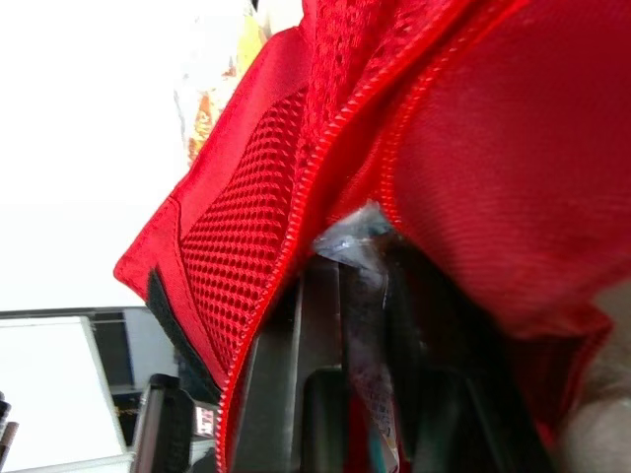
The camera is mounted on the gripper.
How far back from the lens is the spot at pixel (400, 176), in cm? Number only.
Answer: 6.8
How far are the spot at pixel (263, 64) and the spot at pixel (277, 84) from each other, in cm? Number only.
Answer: 2.1
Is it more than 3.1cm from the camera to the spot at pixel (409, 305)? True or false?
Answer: true
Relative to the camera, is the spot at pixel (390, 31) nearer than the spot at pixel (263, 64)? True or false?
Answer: true
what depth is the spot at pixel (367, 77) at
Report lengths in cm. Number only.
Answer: 6.4
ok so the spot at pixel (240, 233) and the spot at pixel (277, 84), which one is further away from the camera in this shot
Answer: spot at pixel (277, 84)
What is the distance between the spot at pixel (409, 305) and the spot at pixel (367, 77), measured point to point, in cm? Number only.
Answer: 3.8
